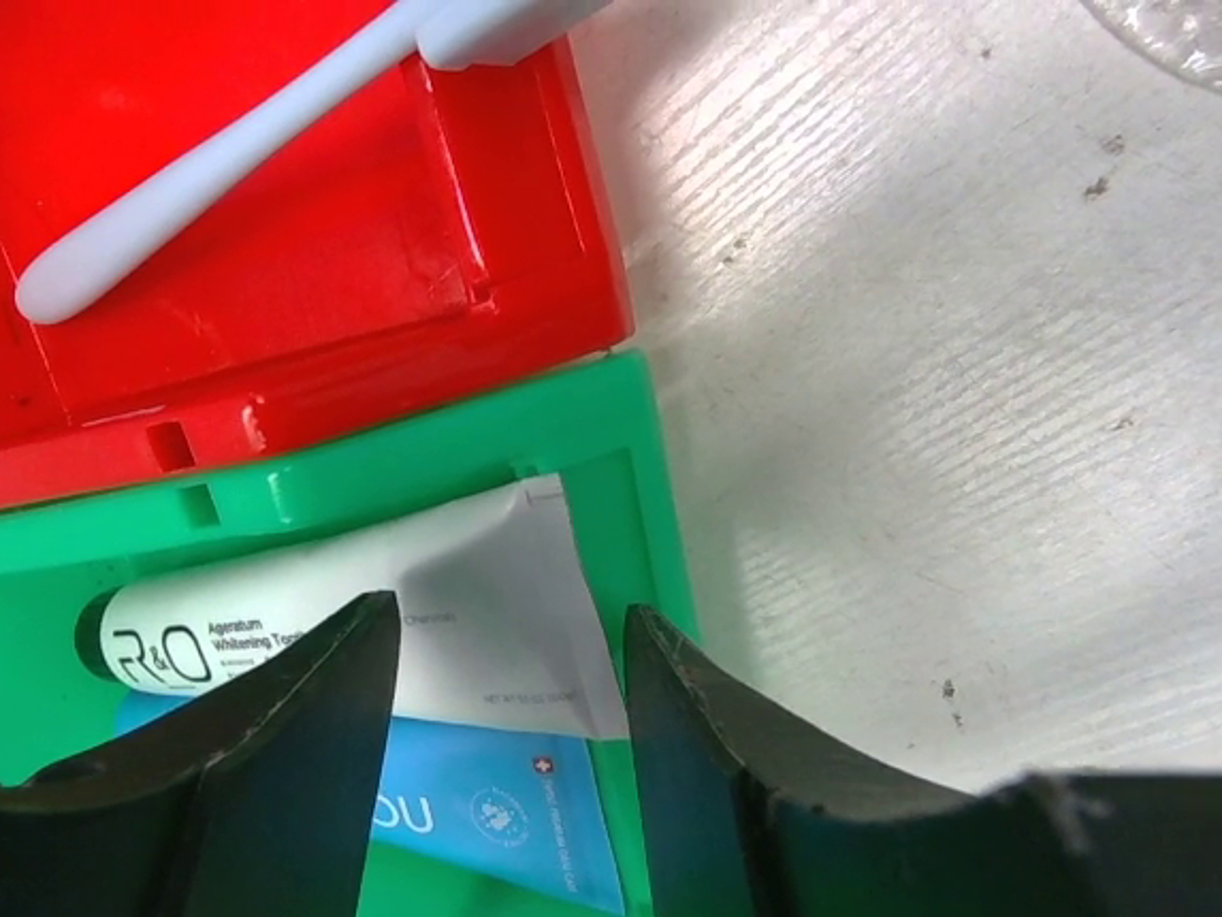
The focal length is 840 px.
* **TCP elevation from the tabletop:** 4.7 centimeters
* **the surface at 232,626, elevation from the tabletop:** 4.5 centimeters
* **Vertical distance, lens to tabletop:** 16.9 centimeters
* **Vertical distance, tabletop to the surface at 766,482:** 0.0 centimeters
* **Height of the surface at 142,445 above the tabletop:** 8.4 centimeters
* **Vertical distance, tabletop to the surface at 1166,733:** 0.0 centimeters
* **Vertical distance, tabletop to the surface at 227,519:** 8.2 centimeters
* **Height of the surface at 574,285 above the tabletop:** 3.9 centimeters
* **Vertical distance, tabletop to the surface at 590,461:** 4.5 centimeters
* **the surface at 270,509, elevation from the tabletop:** 8.4 centimeters
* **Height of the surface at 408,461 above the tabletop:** 6.9 centimeters
